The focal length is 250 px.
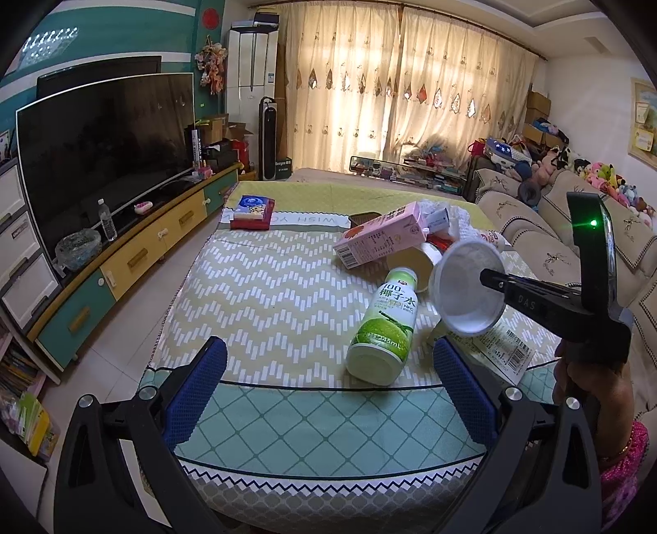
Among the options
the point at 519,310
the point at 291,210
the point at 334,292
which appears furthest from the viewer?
the point at 291,210

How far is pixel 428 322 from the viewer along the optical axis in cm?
28.2

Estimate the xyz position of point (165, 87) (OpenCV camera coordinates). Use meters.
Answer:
(-1.119, -1.276, 1.132)

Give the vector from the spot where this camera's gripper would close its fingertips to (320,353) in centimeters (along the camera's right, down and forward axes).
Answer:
(-0.6, 4.6, 11.1)

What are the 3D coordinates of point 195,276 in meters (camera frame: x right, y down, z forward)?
(-0.175, 0.007, 0.306)

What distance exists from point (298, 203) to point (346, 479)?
0.46 m

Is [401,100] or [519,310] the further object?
[401,100]

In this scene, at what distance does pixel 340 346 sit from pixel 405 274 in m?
0.11

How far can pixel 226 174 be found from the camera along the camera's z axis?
1843 mm

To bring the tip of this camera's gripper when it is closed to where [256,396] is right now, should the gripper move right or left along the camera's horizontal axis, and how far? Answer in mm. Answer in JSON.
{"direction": "left", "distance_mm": 62}

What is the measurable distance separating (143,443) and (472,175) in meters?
2.76

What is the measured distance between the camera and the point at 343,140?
8.487ft

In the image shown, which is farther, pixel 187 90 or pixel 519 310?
pixel 187 90

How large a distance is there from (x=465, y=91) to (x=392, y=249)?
2.91 meters

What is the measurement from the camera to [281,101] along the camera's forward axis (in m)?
2.31

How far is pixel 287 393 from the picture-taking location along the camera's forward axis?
0.20m

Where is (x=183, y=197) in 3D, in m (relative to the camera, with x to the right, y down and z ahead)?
(-0.940, -0.482, 1.421)

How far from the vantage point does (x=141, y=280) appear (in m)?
1.25

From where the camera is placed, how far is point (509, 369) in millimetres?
195

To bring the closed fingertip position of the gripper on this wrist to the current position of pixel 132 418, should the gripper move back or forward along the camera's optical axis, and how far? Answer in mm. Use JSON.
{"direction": "back", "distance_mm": 82}

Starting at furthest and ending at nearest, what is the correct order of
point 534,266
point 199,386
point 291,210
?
point 534,266
point 291,210
point 199,386

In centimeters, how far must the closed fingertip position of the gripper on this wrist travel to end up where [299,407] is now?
10.7

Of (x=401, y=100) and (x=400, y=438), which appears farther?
(x=401, y=100)

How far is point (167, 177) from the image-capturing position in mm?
1512

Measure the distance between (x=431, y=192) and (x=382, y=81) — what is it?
1.37 m

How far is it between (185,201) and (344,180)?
4.846ft

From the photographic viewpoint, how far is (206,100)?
180.0 centimetres
